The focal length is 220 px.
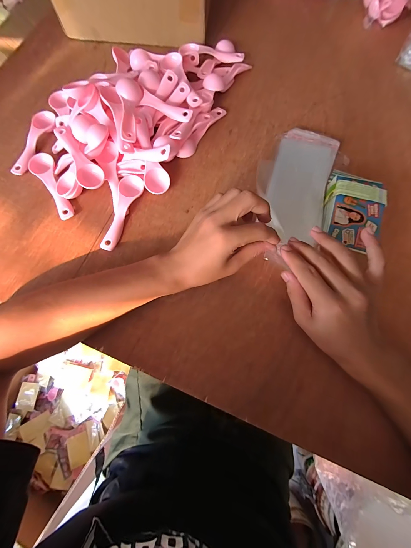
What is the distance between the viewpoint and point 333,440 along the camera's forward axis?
256mm

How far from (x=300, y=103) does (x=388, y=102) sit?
0.15 metres

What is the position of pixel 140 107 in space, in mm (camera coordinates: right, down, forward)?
(-97, -250, 335)

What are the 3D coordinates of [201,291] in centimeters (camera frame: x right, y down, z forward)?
(-0.6, 2.4, 29.8)

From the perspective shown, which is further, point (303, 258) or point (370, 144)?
point (370, 144)

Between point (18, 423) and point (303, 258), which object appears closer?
point (303, 258)

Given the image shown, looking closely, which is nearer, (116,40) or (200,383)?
(200,383)

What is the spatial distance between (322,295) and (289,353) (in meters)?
0.09

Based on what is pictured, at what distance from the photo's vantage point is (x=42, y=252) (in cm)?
31.3

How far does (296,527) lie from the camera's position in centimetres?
94.0

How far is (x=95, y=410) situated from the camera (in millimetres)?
812

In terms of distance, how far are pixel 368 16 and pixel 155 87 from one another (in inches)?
17.92

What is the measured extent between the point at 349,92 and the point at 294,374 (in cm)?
47.6

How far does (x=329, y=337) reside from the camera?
236mm

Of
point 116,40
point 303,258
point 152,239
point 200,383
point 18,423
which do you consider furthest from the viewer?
point 18,423

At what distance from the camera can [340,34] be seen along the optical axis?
16.98 inches

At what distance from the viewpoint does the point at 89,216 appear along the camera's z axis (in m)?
0.33

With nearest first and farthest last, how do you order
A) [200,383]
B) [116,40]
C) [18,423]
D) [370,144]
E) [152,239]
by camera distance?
[200,383], [152,239], [370,144], [116,40], [18,423]

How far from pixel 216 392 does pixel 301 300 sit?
148 millimetres

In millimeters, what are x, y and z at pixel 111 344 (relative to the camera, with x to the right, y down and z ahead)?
(-119, 89, 282)

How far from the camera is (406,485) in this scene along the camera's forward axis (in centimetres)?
24.4

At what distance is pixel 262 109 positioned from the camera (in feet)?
1.25

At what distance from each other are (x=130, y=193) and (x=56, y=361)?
2.684ft
